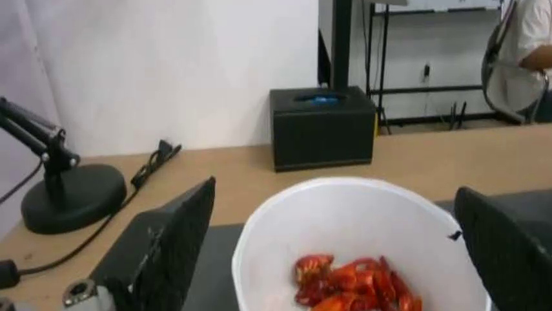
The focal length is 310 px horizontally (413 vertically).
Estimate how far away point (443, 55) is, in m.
2.951
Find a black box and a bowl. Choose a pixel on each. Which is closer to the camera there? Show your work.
Black box: pixel (321, 127), depth ≈ 60.4 cm
Bowl: pixel (347, 218), depth ≈ 39.7 cm
Compare the depths: 39.7 < 60.4
Closer: bowl
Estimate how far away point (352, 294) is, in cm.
33.9
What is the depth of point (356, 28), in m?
2.739
